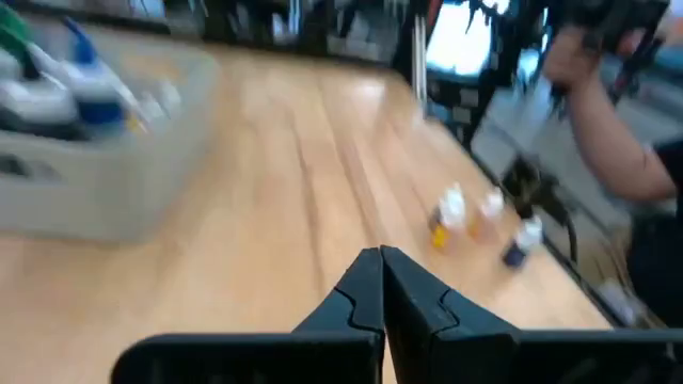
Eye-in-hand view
[INFO] pixel of the loose bottles: (490,217)
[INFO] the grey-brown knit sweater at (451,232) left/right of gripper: no grey-brown knit sweater in view
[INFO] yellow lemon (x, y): not in the image
